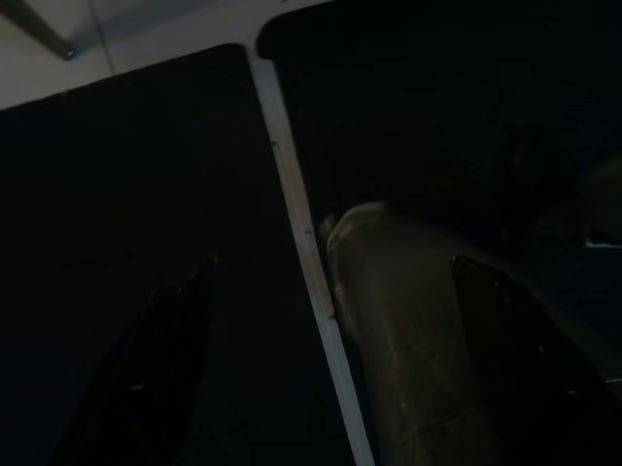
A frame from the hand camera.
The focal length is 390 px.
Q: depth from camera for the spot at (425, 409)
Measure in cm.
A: 9.6 centimetres
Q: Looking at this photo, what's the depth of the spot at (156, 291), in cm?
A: 8.5 centimetres
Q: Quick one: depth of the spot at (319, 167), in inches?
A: 7.9 inches
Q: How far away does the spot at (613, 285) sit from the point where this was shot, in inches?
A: 7.0 inches
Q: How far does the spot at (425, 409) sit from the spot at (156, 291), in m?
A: 0.070 metres
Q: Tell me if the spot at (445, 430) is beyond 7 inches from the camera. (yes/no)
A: No
